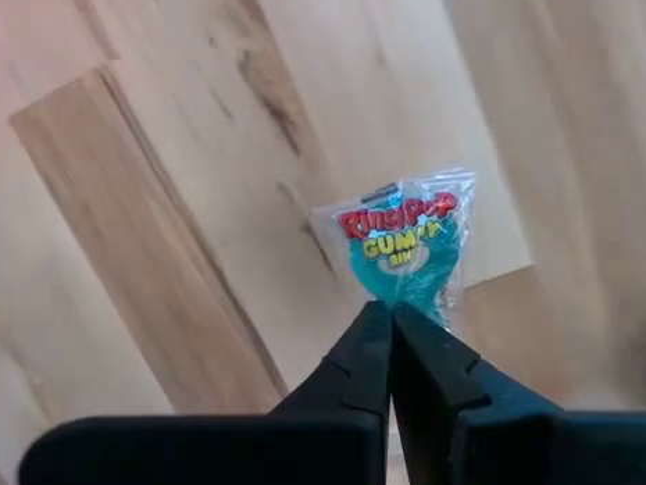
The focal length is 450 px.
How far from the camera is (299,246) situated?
13.9 centimetres

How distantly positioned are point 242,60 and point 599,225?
0.110 meters

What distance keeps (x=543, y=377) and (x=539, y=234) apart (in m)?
0.046

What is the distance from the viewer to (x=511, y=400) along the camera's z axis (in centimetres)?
6.0

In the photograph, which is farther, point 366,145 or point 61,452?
point 366,145

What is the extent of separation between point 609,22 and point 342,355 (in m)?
0.105

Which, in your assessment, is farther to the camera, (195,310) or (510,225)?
(195,310)

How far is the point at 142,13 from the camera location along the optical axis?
0.129 metres

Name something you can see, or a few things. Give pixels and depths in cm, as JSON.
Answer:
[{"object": "pale wooden table", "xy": [147, 203], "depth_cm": 14.5}]

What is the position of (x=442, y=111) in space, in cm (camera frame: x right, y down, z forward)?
(3.3, -3.5, 12.1)

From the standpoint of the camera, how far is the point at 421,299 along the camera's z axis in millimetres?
111

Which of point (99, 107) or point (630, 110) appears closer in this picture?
point (630, 110)

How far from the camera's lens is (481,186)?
4.88 inches

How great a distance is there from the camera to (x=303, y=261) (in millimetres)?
140

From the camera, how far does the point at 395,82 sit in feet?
0.397

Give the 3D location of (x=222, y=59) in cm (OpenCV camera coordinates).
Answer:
(-2.8, -5.2, 12.8)

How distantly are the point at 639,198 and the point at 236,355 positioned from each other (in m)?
0.131

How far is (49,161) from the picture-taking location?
0.482 feet
